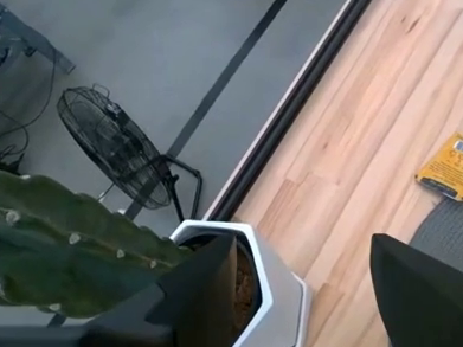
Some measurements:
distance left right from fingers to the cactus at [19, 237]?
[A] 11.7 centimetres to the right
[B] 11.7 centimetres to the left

B

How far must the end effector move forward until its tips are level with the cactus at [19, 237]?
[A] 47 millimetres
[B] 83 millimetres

A

